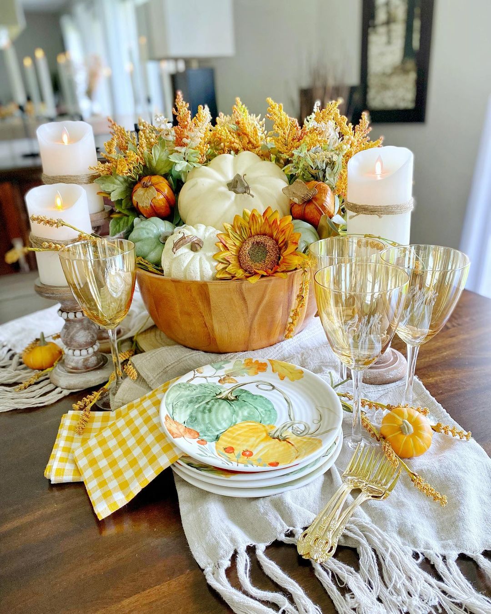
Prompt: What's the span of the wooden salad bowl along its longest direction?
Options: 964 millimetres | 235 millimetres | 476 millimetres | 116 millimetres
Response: 235 millimetres

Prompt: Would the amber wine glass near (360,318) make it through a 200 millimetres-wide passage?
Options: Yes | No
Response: Yes

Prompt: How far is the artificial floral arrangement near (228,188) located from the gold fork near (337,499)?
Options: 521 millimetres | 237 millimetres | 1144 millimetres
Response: 521 millimetres

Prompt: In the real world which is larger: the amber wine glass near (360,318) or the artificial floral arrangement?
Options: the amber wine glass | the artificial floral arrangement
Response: the artificial floral arrangement

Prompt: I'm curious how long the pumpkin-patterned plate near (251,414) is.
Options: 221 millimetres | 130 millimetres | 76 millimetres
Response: 221 millimetres

